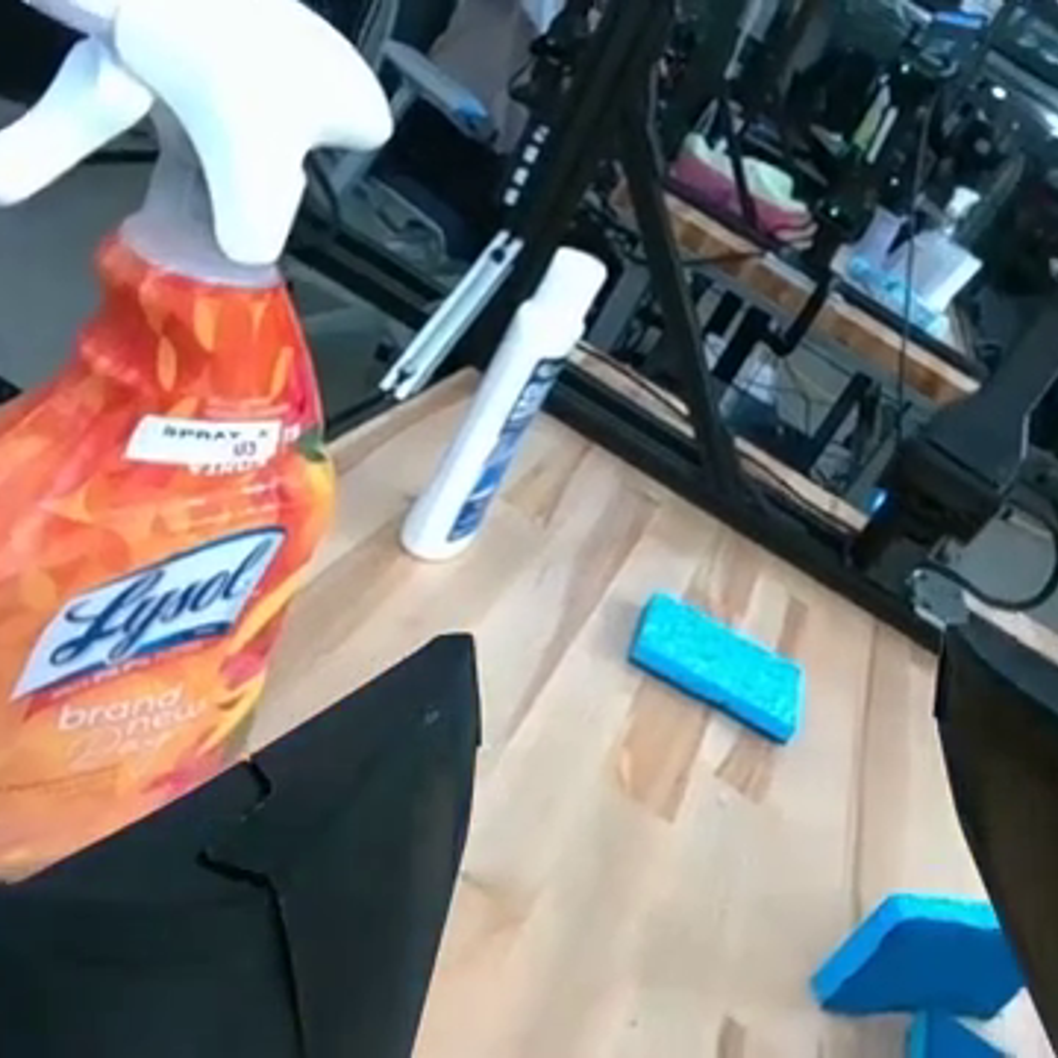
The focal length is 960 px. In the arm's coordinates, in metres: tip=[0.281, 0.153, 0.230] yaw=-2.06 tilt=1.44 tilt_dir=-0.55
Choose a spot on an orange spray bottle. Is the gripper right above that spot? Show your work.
Orange spray bottle: pixel (74, 556)
Going straight down, the gripper lands: below the picture
Error right in the picture ≈ -0.115 m
Error up in the picture ≈ 0.114 m
Picture right, in the arm's axes = (cos(yaw), sin(yaw)) = (cos(-2.06), sin(-2.06)) = (-0.470, -0.883)
Picture up, in the arm's axes = (-sin(yaw), cos(yaw)) = (0.883, -0.470)
Move = error right × picture right + error up × picture up = -0.115 × (-0.470, -0.883) + 0.114 × (0.883, -0.470) = (0.155, 0.048) m
New position = tip + move = (0.281, 0.153) + (0.155, 0.048) = (0.436, 0.201) m
Length of the move = √(0.155² + 0.048²) = 0.162 m
Lined up (within 0.02 m)? 0.162 ≥ 0.02, so no
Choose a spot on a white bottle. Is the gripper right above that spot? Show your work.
White bottle: pixel (553, 318)
Going straight down, the gripper lands: below the picture
Error right in the picture ≈ -0.018 m
Error up in the picture ≈ 0.371 m
Picture right, in the arm's axes = (cos(yaw), sin(yaw)) = (cos(-2.06), sin(-2.06)) = (-0.470, -0.883)
Picture up, in the arm's axes = (-sin(yaw), cos(yaw)) = (0.883, -0.470)
Move = error right × picture right + error up × picture up = -0.018 × (-0.470, -0.883) + 0.371 × (0.883, -0.470) = (0.336, -0.158) m
New position = tip + move = (0.281, 0.153) + (0.336, -0.158) = (0.617, -0.005) m
Length of the move = √(0.336² + (-0.158)²) = 0.371 m
Lined up (within 0.02 m)? 0.371 ≥ 0.02, so no
